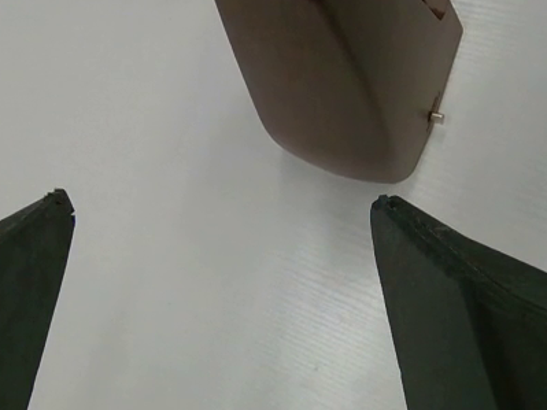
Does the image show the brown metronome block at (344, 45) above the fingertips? Yes.
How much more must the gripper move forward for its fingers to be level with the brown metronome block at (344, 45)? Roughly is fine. 55 mm more.
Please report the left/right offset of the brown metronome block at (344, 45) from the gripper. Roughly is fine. About 38 mm right, I think.
